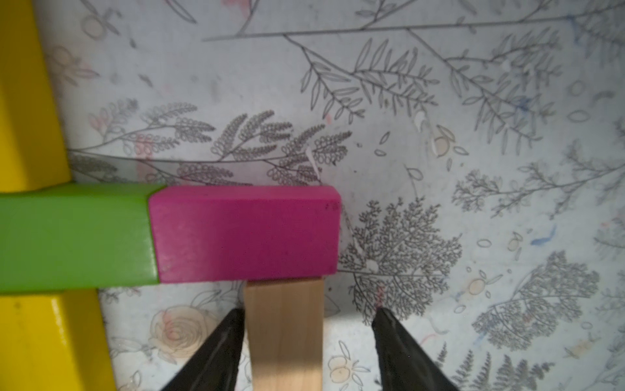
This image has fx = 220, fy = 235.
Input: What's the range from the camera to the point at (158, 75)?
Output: ~7.0 cm
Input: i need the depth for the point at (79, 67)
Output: ~6.7 cm
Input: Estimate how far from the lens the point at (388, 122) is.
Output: ~8.4 cm
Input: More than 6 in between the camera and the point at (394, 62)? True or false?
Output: false
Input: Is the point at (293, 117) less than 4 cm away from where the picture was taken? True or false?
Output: false
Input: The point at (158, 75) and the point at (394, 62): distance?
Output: ~8.0 cm
